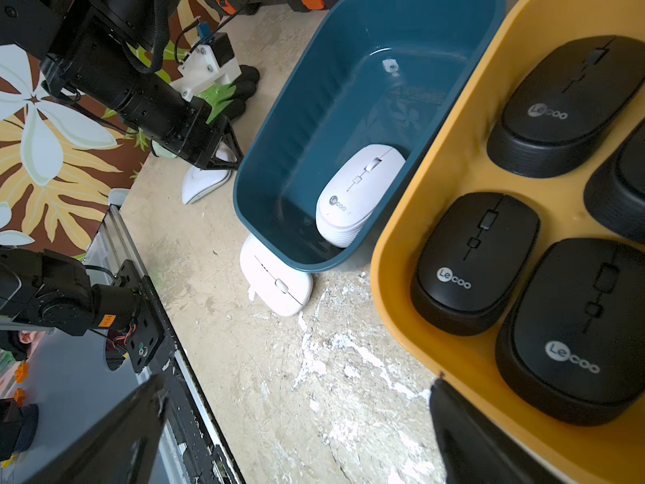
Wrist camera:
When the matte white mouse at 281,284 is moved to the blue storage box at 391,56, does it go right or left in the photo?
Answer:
right
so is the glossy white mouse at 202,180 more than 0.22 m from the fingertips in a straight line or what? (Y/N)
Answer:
Y
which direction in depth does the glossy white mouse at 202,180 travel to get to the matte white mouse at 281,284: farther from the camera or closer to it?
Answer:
closer
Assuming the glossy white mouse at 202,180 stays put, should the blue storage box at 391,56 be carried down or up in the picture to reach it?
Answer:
down
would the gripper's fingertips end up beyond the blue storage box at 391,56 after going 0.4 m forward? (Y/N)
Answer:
Y
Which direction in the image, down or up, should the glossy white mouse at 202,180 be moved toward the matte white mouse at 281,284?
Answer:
down
